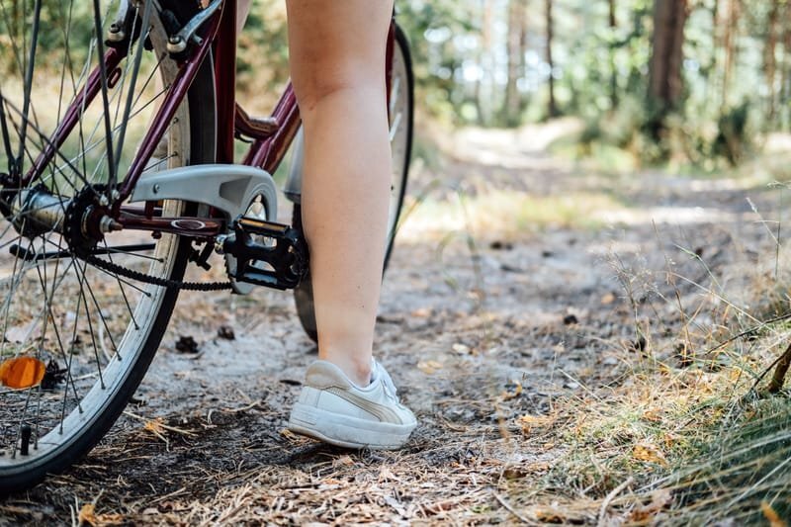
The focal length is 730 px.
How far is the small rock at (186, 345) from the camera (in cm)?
206.8
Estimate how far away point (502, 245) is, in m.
4.156
